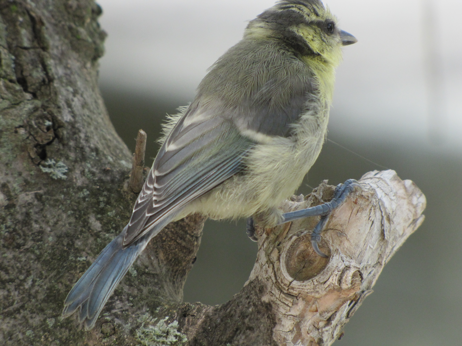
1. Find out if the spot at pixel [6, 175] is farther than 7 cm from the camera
yes
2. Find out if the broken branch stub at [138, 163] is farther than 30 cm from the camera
no
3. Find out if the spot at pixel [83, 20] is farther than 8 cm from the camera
yes
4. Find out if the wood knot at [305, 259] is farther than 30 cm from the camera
no
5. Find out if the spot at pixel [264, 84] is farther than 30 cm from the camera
no
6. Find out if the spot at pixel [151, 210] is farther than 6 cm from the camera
yes
